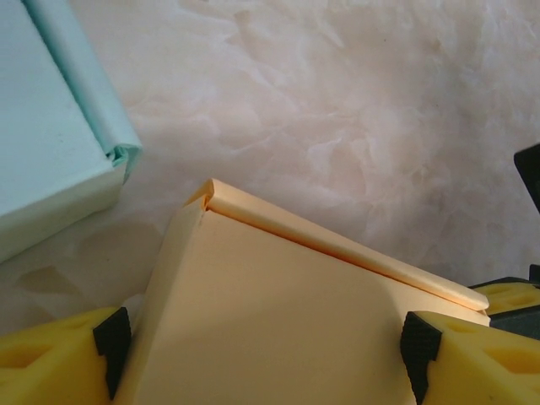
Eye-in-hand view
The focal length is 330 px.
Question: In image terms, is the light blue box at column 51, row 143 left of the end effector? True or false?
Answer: True.

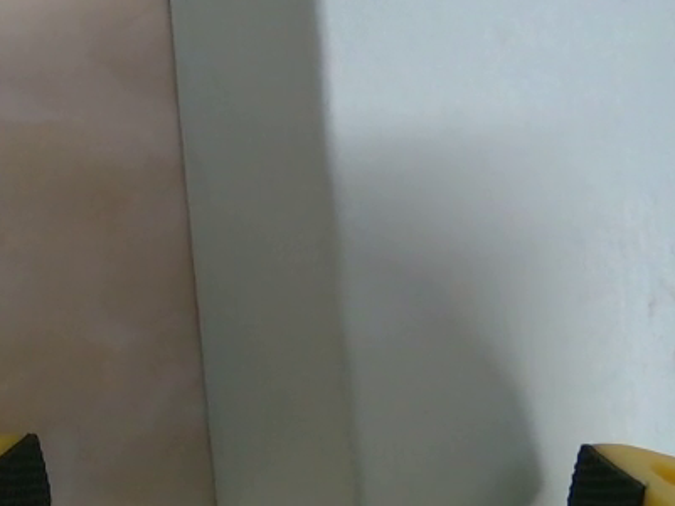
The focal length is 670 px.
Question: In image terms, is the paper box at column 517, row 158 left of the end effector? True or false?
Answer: False.

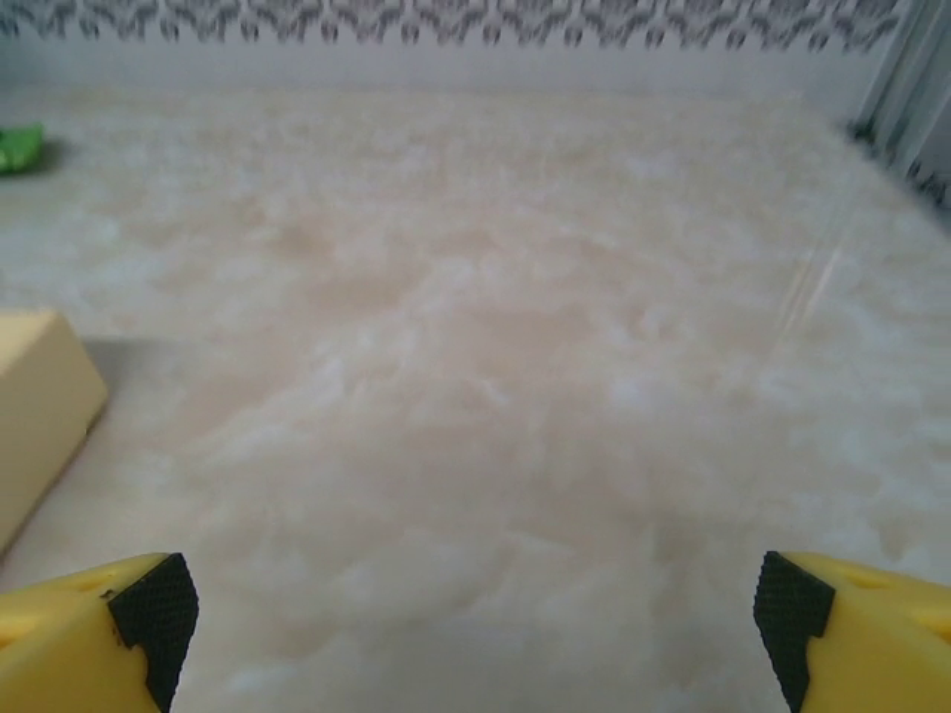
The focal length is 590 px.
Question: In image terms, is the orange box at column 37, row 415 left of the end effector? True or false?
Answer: True.

